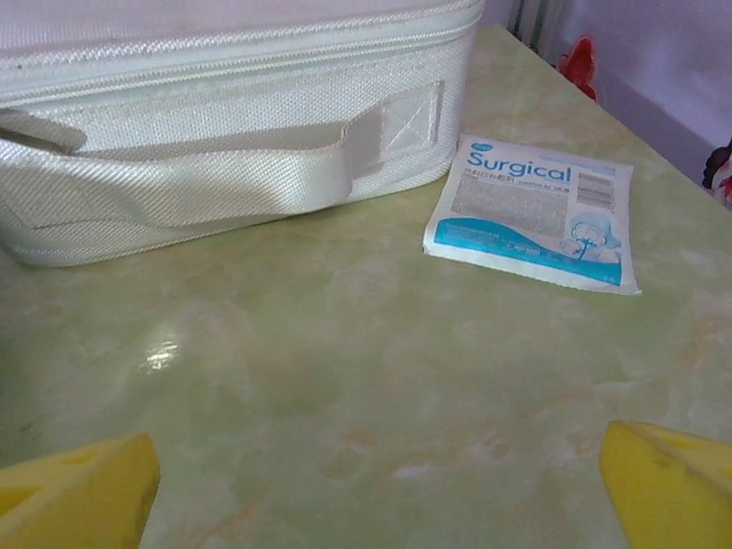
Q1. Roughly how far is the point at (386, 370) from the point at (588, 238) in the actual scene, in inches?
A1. About 4.7 in

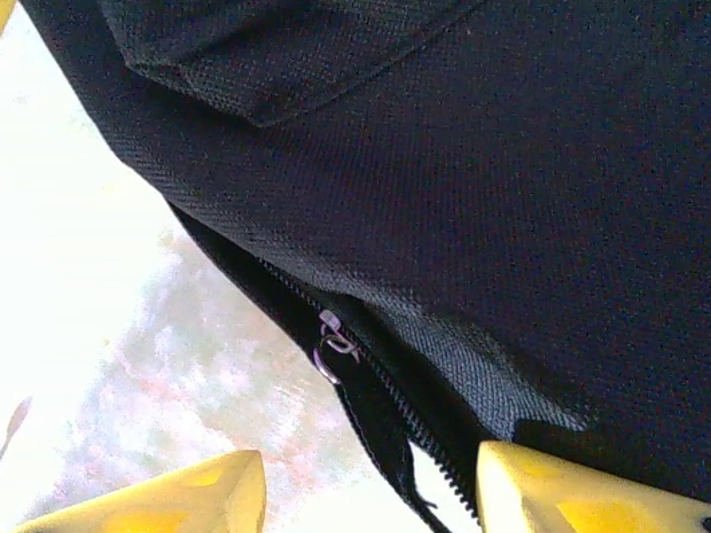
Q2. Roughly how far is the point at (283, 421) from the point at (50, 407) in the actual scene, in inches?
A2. About 6.5 in

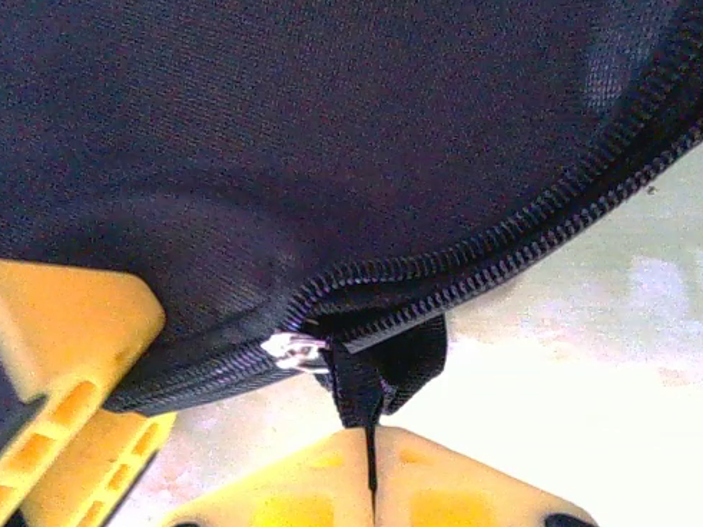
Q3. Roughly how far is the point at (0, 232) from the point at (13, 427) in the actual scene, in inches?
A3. About 4.1 in

